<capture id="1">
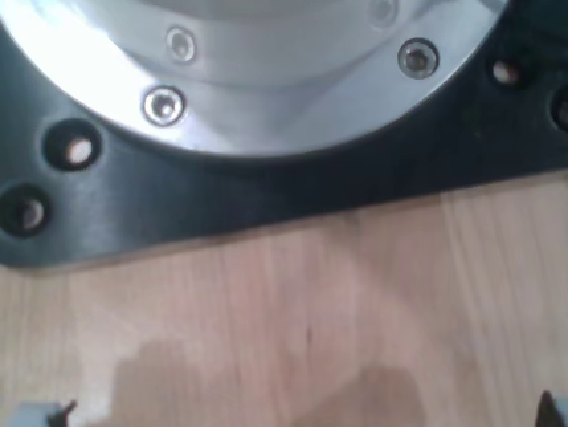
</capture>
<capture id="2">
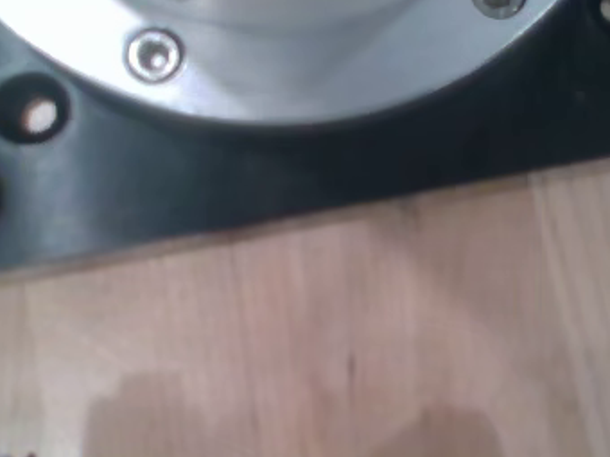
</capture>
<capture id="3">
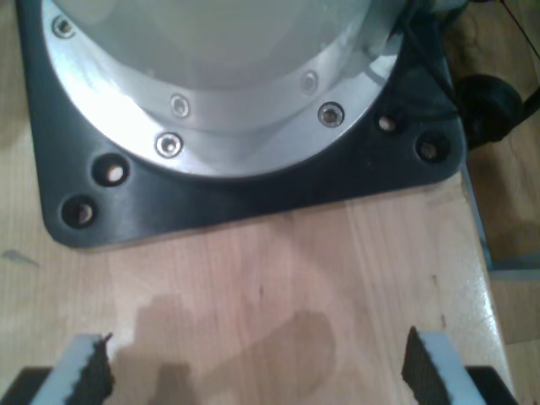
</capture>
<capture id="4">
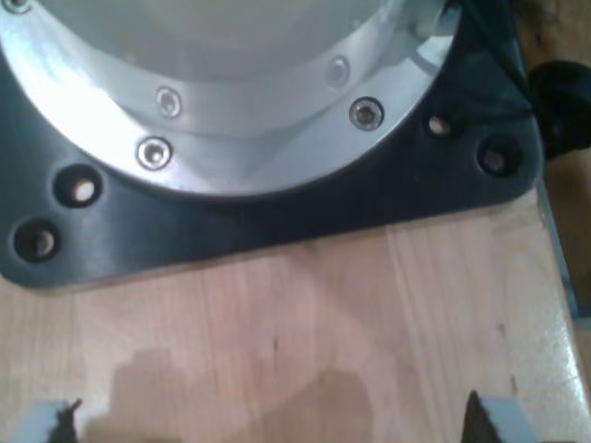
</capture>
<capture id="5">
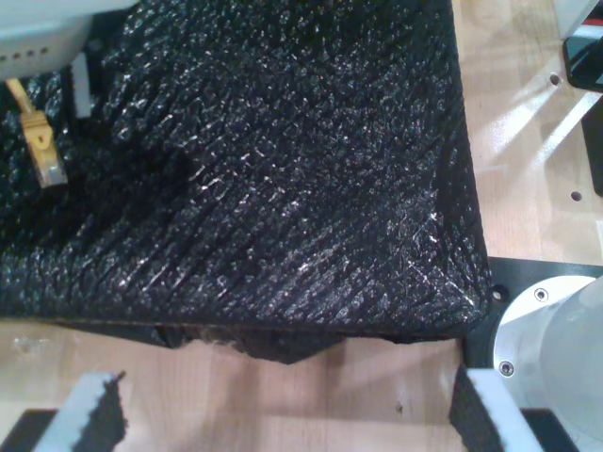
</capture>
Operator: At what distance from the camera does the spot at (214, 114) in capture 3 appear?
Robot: From the lens, the spot at (214, 114) in capture 3 is about 15.9 cm away.
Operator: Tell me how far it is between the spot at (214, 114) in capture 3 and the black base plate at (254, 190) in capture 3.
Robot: The black base plate at (254, 190) in capture 3 lies at a distance from the spot at (214, 114) in capture 3 of about 3.0 cm.
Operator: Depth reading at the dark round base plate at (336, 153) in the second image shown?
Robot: Along the camera's viewing axis, the dark round base plate at (336, 153) in the second image shown is 17.4 cm out.
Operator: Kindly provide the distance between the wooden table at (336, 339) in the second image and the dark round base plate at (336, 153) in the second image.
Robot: The vector from the wooden table at (336, 339) in the second image to the dark round base plate at (336, 153) in the second image has a length of 3.0 cm.
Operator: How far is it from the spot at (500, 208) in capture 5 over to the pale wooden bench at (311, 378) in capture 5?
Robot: From the spot at (500, 208) in capture 5 to the pale wooden bench at (311, 378) in capture 5 it is 17.3 cm.
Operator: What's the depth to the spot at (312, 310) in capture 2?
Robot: In camera coordinates, the spot at (312, 310) in capture 2 has a depth of 17.6 cm.
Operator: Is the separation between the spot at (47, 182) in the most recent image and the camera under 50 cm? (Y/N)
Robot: Y.
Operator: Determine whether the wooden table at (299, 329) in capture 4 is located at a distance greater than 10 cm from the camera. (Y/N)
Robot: Y.
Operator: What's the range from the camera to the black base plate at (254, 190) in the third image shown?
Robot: The distance between the lens and the black base plate at (254, 190) in the third image shown is 17.4 cm.
